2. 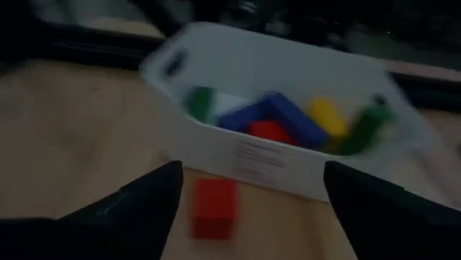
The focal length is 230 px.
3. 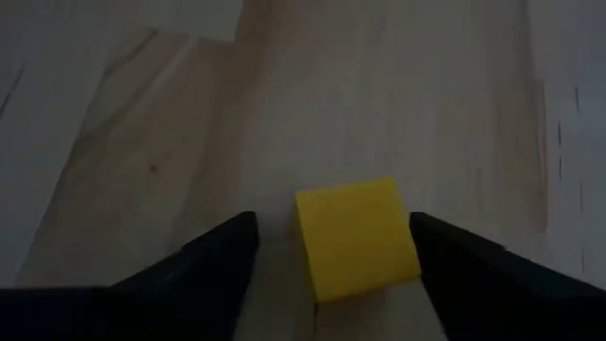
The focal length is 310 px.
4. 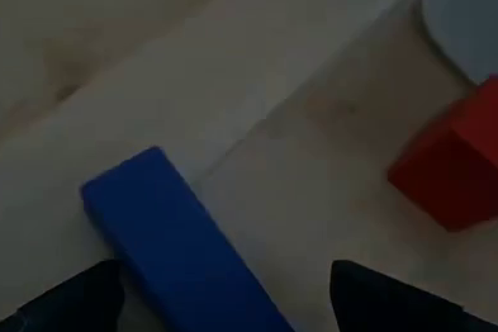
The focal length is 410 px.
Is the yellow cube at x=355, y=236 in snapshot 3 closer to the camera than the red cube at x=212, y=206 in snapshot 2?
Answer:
yep
